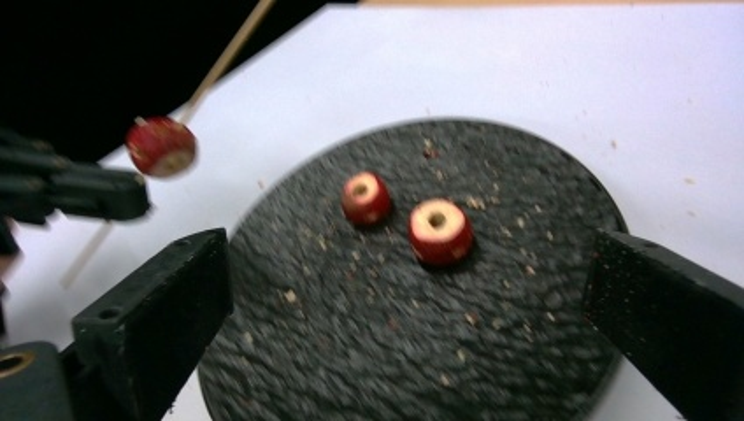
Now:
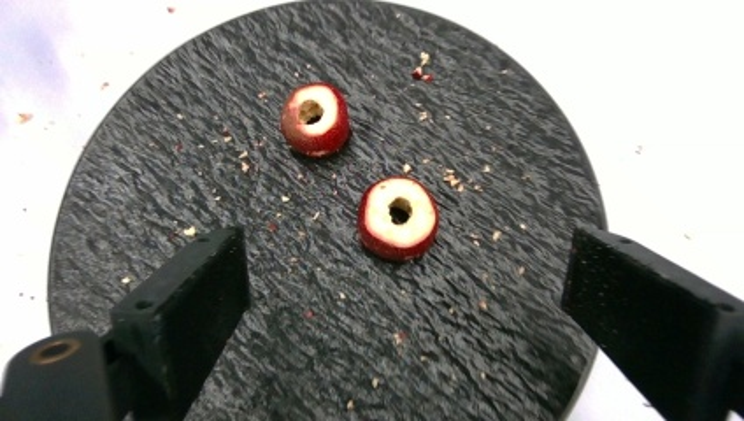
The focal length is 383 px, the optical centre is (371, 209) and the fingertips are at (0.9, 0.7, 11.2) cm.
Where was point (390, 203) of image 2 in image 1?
[428, 217]
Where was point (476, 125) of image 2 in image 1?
[479, 166]
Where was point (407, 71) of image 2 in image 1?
[420, 154]
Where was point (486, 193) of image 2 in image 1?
[504, 205]
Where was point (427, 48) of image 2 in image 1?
[428, 138]
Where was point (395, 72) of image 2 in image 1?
[413, 159]
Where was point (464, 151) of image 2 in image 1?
[476, 184]
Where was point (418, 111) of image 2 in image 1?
[435, 175]
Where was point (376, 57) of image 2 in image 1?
[397, 155]
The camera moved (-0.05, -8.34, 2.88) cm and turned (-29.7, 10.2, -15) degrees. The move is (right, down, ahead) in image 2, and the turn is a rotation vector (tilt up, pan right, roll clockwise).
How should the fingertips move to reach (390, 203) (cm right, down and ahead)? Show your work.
Same point in image 1: (428, 217)
Lens distortion: small
Without the rotation = (428, 217) rotated by (29.7, -10.2, 15) degrees = (386, 12)
Parallax in y = 12 - 203 = -191 px
Pixels from centre = 12 - 209 = -197 px
Depth = (focal length * move down - pixels from centre * move ahead) / parallax = (383 * (-8.34) - (-197) * 2.88) / (-191) = (-3194.22 - (-567.36)) / (-191) = -2626.86 / (-191) = 13.8 cm
Right of the camera = (x - centre x) * depth / focal length = (390 - 371) * 13.8 / 383 = 0.7 cm
Down from the camera = (y - centre y) * depth / focal length = (203 - 209) * 13.8 / 383 = -0.2 cm
From the fingertips = (right, down, depth) - fingertips = (0.7, -0.2, 13.8) - (0.9, 0.7, 11.2) = (-0.2, -0.9, 2.6) cm
Between the fingers? no
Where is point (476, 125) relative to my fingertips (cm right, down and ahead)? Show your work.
Same point in image 1: (479, 166)
Lens distortion: small
Without the rotation = (479, 166) rotated by (29.7, -10.2, 15) degrees = (459, -32)
Parallax in y = -32 - 125 = -157 px
Pixels from centre = -32 - 209 = -241 px
Depth = (focal length * move down - pixels from centre * move ahead) / parallax = (383 * (-8.34) - (-241) * 2.88) / (-157) = (-3194.22 - (-694.08)) / (-157) = -2500.14 / (-157) = 15.9 cm
Right of the camera = (x - centre x) * depth / focal length = (476 - 371) * 15.9 / 383 = 4.4 cm
Down from the camera = (y - centre y) * depth / focal length = (125 - 209) * 15.9 / 383 = -3.5 cm
From the fingertips = (right, down, depth) - fingertips = (4.4, -3.5, 15.9) - (0.9, 0.7, 11.2) = (3.5, -4.2, 4.7) cm
Between the fingers? no
